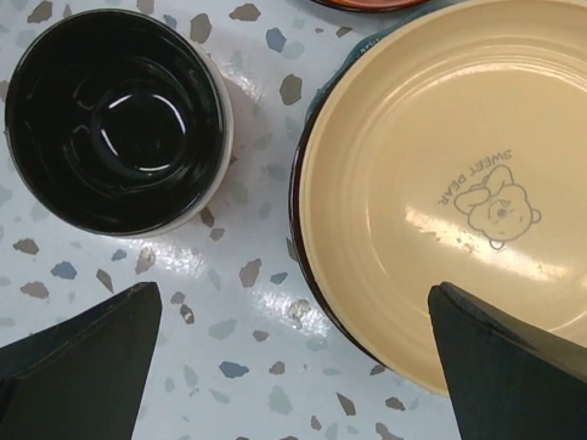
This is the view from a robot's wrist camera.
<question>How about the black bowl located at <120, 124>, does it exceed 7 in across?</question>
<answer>no</answer>
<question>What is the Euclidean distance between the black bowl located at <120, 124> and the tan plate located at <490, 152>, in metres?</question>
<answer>0.209 m</answer>
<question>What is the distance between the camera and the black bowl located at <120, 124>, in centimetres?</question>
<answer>28.2 cm</answer>
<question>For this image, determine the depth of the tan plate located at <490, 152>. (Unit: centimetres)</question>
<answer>24.8 cm</answer>
